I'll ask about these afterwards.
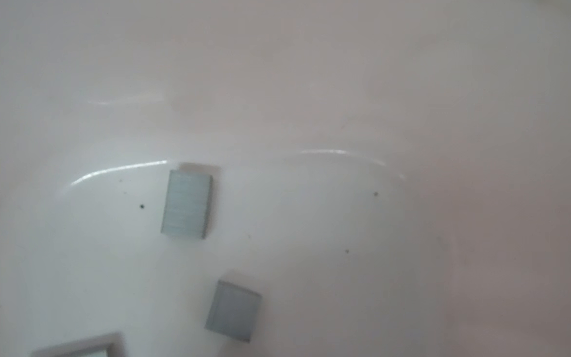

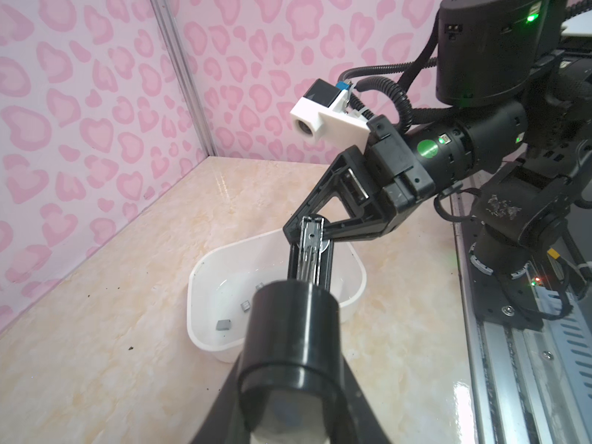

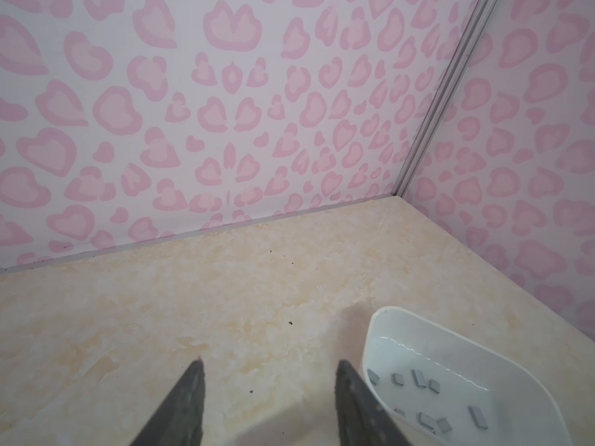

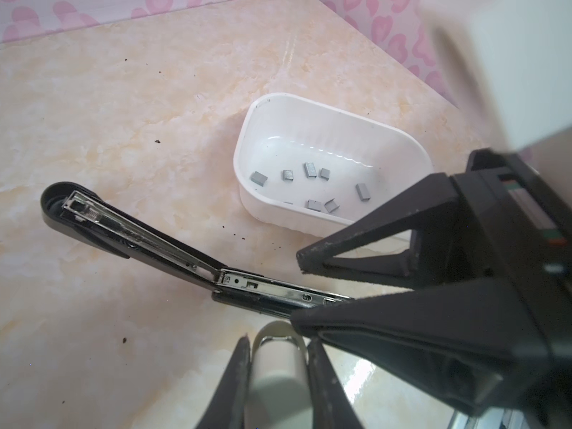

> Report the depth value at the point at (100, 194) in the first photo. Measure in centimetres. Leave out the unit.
9.4
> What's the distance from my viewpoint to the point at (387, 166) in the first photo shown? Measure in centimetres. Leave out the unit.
10.9
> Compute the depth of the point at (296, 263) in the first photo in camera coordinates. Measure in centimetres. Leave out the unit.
10.0
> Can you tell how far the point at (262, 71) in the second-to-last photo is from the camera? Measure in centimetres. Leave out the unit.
49.6
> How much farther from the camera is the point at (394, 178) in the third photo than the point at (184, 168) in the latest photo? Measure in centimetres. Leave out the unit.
59.9
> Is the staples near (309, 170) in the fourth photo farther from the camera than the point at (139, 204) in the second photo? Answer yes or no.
No.
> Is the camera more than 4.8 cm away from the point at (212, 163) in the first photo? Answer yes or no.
Yes.
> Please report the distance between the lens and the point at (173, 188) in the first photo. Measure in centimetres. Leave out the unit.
9.5
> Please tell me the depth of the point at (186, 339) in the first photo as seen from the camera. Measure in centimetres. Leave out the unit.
9.2
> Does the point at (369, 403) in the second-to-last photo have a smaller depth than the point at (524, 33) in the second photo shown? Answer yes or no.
Yes.
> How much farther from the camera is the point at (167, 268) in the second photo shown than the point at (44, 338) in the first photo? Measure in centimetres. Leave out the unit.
39.4
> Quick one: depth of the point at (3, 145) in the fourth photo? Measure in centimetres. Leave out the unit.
26.4
